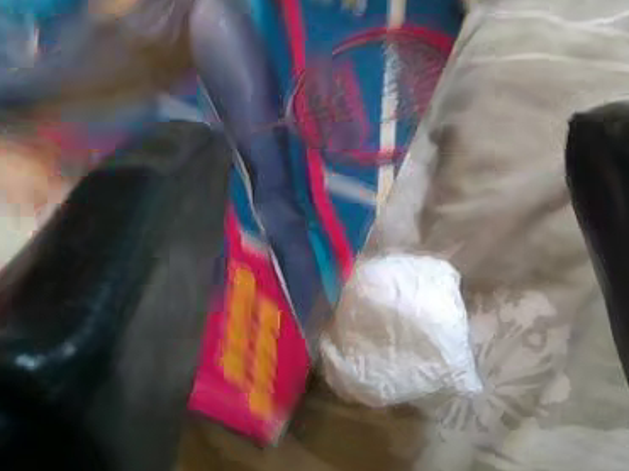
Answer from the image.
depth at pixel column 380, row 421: 20.0 cm
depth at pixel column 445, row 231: 21.2 cm
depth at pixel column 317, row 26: 21.1 cm
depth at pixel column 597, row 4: 23.7 cm
